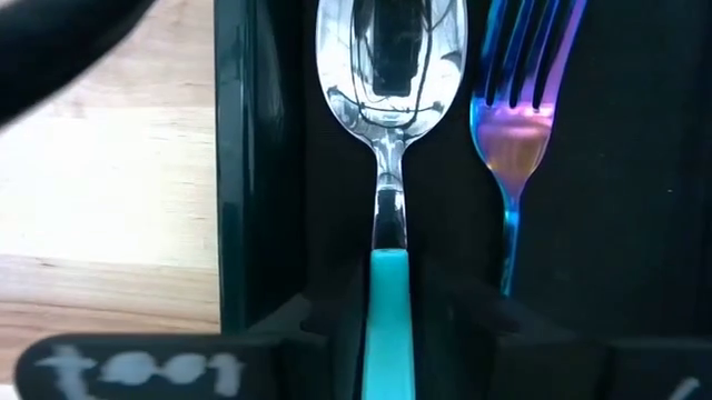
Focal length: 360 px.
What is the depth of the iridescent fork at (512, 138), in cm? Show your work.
Actual size ~ 2.1 cm
Endpoints: (471, 128), (545, 147)
Apparent size = sqrt((545 - 471)**2 + (147 - 128)**2) = 76 px
Depth = focal length * actual size / apparent size = 360 * 2.1 / 76 = 9.9 cm
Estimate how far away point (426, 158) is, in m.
0.102
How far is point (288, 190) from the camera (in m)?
0.100
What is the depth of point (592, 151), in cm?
10.1
